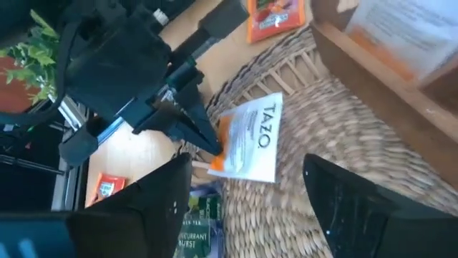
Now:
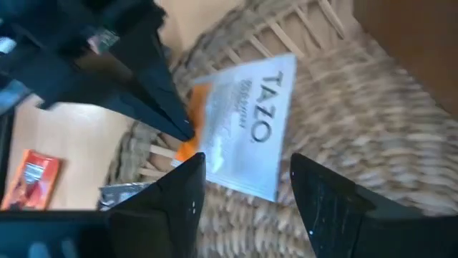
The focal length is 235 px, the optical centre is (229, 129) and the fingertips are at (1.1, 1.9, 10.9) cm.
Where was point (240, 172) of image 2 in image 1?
[252, 169]
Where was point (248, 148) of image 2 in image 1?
[257, 152]
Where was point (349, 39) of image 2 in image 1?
[322, 79]
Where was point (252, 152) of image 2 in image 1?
[259, 154]
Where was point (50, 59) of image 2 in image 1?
[141, 104]
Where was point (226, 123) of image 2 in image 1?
[243, 138]
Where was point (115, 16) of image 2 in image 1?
[174, 78]
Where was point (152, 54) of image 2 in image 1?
[196, 98]
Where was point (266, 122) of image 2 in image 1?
[267, 134]
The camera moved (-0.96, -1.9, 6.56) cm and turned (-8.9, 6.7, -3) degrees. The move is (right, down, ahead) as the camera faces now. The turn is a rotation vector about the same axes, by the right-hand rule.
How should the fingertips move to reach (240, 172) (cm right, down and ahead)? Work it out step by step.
In image 1: (252, 169)
Lens distortion: small
With the camera's turn undone = (252, 169) rotated by (8.9, -6.7, 3) degrees = (223, 132)
Disparity in y = 132 − 172 = -40 px
Pixels from centre = 132 − 129 = 3 px
Depth = (focal length × move down − pixels from centre × move ahead) ÷ disparity = (235 × (-1.9) − 3 × 6.56) ÷ (-40) = (-446.5 − 19.68) ÷ (-40) = -466.18 ÷ (-40) = 11.7 cm
Right of the camera = (x − centre x) × depth ÷ focal length = (240 − 229) × 11.7 ÷ 235 = 0.5 cm
Down from the camera = (y − centre y) × depth ÷ focal length = (172 − 129) × 11.7 ÷ 235 = 2.1 cm
From the fingertips = (right, down, depth) − fingertips = (0.5, 2.1, 11.7) − (1.1, 1.9, 10.9) = (-0.6, 0.2, 0.8) cm
Would the fingertips close on that exact spot? maybe
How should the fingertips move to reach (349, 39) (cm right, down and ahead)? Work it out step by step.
In image 1: (322, 79)
Lens distortion: small
With the camera's turn undone = (322, 79) rotated by (8.9, -6.7, 3) degrees = (298, 46)
Disparity in x = 298 − 349 = -51 px
Pixels from centre = 298 − 229 = 69 px
Depth = (focal length × move right − pixels from centre × move ahead) ÷ disparity = (235 × (-0.96) − 69 × 6.56) ÷ (-51) = (-225.6 − 452.64) ÷ (-51) = -678.24 ÷ (-51) = 13.3 cm
Right of the camera ≈ 6.9 cm
Down from the camera ≈ -5.2 cm
From the fingertips = (right, down, depth) − fingertips = (6.9, -5.2, 13.3) − (1.1, 1.9, 10.9) = (5.8, -7.1, 2.4) cm
Would the fingertips close on that exact spot? no
